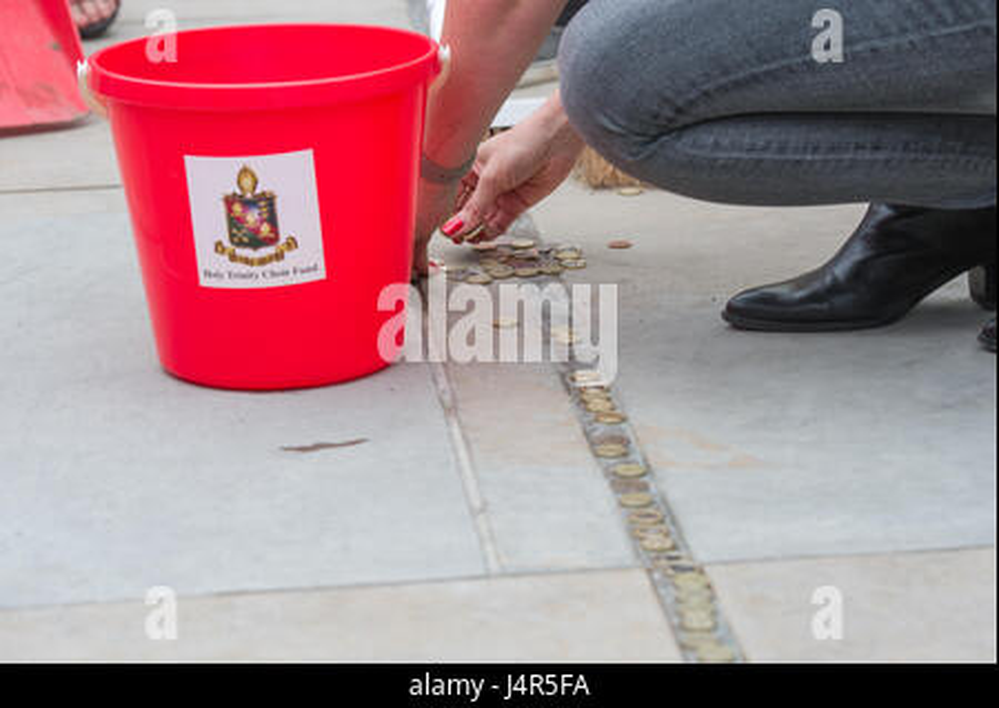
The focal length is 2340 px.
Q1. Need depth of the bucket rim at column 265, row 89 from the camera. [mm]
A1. 1857 millimeters

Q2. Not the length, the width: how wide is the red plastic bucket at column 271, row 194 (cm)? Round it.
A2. 30 centimeters

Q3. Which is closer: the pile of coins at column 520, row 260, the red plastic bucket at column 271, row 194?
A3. the red plastic bucket

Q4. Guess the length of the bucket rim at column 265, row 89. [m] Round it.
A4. 0.28 meters

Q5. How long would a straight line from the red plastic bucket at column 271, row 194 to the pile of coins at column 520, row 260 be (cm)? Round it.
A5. 46 centimeters

